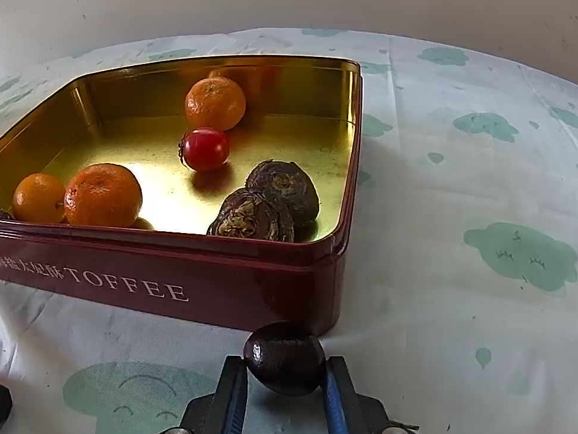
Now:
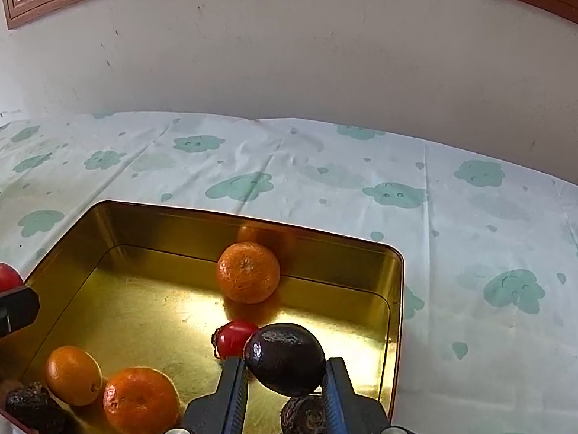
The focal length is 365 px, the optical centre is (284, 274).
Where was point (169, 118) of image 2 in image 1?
[144, 45]
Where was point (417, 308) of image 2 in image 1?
[385, 129]
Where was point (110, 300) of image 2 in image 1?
[85, 159]
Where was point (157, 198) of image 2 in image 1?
hidden
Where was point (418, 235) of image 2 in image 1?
[383, 88]
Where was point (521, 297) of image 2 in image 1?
[494, 130]
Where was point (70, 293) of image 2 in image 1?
[46, 160]
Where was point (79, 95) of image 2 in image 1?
[57, 51]
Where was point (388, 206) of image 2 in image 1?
hidden
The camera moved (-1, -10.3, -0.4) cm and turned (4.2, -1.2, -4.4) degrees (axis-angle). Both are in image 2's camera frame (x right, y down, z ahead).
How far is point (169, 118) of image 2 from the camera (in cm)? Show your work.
In image 1: (144, 45)
Lens distortion: too large to triangulate
Depth by eye ≈ 48.0 cm
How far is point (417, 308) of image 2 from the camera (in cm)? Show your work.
In image 1: (385, 129)
Lens distortion: too large to triangulate
Depth by eye ≈ 25.1 cm
